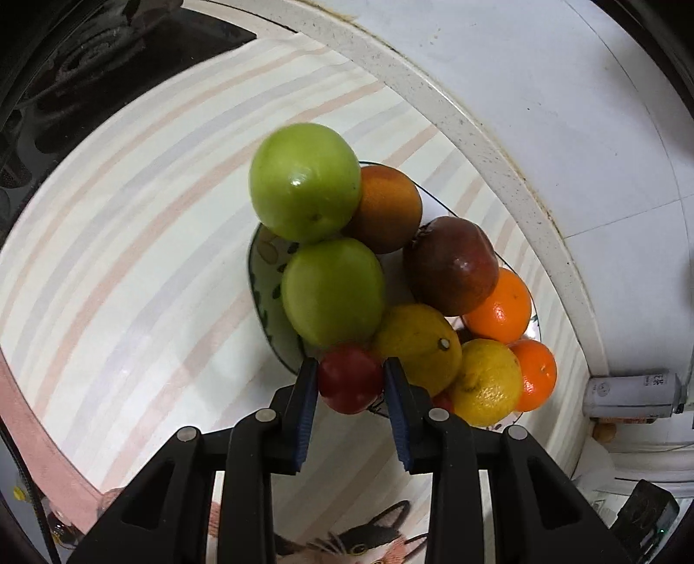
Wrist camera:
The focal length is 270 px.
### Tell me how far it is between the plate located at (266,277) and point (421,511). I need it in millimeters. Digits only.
227

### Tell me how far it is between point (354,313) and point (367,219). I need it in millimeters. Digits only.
49

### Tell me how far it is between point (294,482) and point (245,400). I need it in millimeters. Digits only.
66

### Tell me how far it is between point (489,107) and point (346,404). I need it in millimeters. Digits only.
289

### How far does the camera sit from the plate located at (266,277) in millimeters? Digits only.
134

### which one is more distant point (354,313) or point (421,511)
point (421,511)

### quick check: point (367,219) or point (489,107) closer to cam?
point (367,219)

